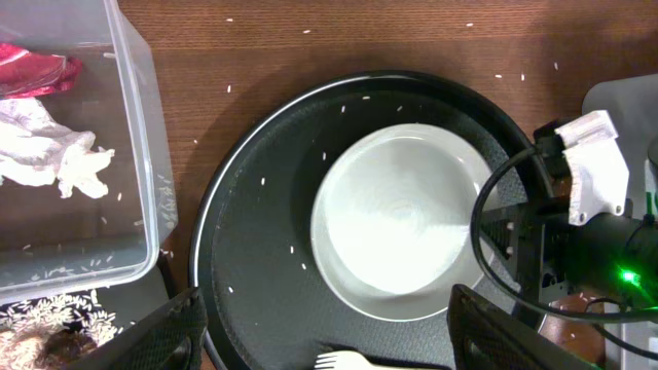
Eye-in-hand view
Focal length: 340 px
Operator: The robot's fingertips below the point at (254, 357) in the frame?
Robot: No
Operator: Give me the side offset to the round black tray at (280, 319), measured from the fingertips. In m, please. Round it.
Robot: left: 0.05
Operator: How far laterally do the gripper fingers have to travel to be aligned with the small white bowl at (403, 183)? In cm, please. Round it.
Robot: right: 7
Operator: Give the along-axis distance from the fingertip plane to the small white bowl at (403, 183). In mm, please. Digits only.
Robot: 223
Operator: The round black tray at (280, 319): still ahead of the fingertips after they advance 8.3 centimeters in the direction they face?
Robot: Yes
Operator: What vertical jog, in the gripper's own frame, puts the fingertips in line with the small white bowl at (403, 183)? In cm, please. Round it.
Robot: down: 7
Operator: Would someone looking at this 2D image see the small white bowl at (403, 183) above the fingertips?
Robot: Yes
